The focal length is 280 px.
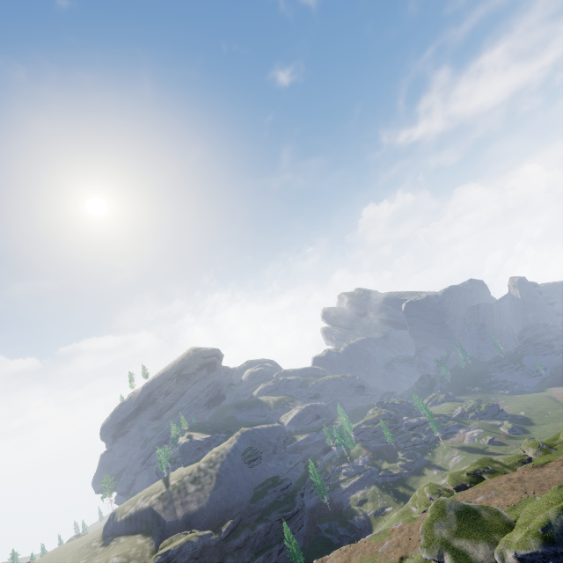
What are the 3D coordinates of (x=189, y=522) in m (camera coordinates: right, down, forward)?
(-25.68, 67.20, 78.62)

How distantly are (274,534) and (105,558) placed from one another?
145ft

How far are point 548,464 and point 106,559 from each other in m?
100

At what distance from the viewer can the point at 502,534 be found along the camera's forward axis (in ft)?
90.2

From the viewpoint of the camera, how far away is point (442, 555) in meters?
27.8

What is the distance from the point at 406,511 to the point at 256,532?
135 feet

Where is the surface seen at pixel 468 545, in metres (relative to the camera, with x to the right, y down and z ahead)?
(18.28, 25.85, 27.53)

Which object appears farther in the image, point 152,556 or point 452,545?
point 152,556

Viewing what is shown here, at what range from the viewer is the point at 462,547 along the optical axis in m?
27.6

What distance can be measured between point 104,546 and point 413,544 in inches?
3472

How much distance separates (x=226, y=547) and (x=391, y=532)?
5332cm

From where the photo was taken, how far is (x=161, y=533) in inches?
3049

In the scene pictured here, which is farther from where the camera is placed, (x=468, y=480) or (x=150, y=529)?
(x=150, y=529)

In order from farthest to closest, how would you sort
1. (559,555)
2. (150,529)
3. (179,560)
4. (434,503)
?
(150,529) → (179,560) → (434,503) → (559,555)

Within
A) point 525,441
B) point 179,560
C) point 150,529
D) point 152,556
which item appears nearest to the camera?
point 525,441

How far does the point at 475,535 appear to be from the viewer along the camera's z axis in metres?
28.1

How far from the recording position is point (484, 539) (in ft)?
90.2

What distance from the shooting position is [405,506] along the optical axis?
64.8 m

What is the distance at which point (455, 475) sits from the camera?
160ft

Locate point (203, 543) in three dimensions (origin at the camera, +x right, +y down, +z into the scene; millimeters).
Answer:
(-19411, 65252, 70188)

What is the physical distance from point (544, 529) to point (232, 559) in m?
76.9

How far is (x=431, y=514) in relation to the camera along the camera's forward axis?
3131 centimetres

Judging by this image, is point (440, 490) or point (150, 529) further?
point (150, 529)
